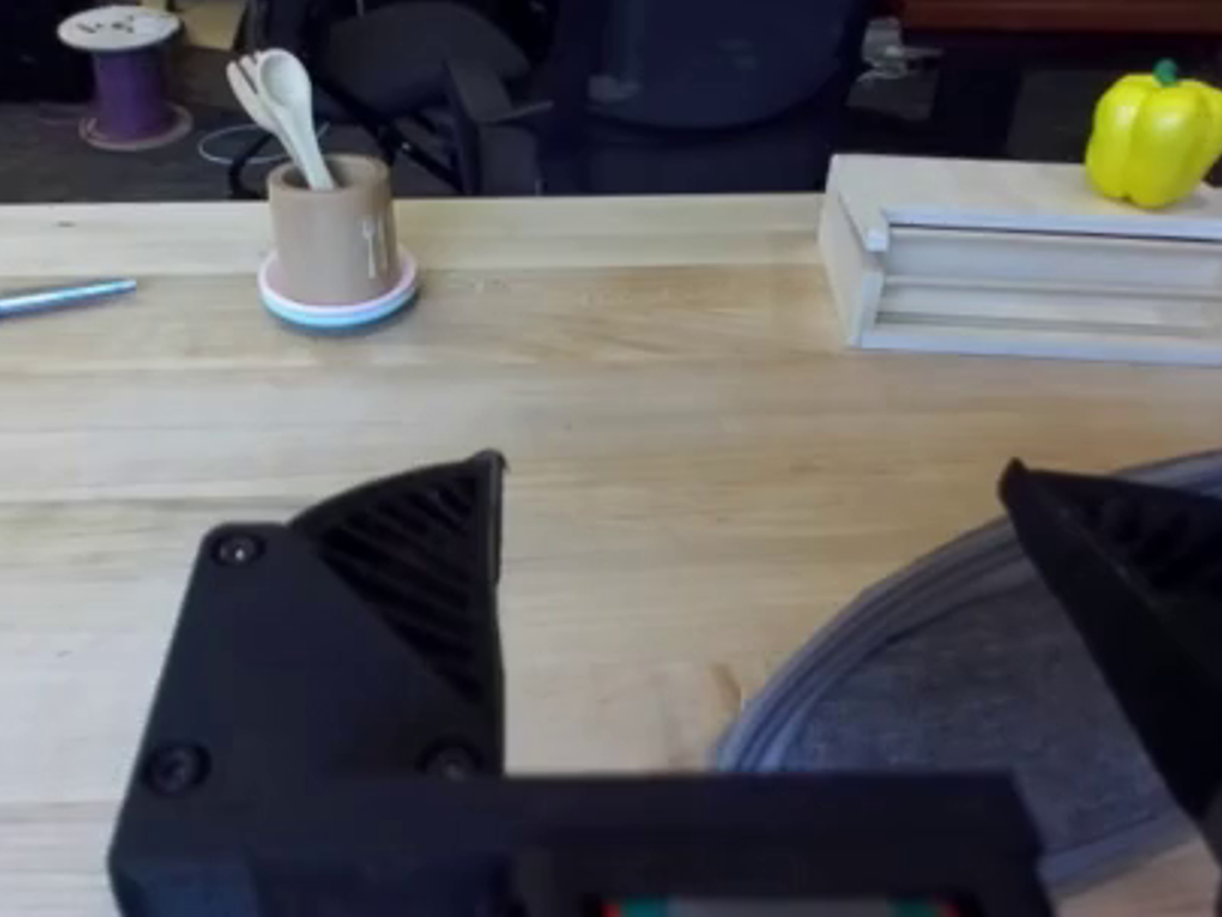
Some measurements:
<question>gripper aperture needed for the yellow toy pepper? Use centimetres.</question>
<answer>Around 5.6cm across.</answer>
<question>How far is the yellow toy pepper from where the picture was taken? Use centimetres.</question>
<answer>I'd estimate 49.6cm.</answer>
